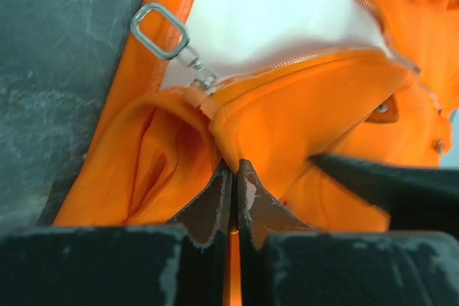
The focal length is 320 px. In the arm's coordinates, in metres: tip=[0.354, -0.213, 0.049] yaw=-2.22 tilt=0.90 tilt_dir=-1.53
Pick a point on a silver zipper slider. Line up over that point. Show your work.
Silver zipper slider: pixel (207, 78)
Spot straight below the gripper: (187, 144)
Offset right in the picture ≈ 0.013 m
Offset up in the picture ≈ 0.035 m
Picture right, in the arm's axes = (cos(yaw), sin(yaw)) = (cos(-2.22), sin(-2.22)) = (-0.605, -0.797)
Picture up, in the arm's axes = (-sin(yaw), cos(yaw)) = (0.797, -0.605)
Move = offset right × picture right + offset up × picture up = 0.013 × (-0.605, -0.797) + 0.035 × (0.797, -0.605) = (0.020, -0.032) m
Goal = tip + move = (0.354, -0.213) + (0.020, -0.032) = (0.374, -0.245) m
Length of the move = √(0.020² + (-0.032)²) = 0.038 m
Lined up before moving (within 0.02 m)? 0.038 ≥ 0.02, so no
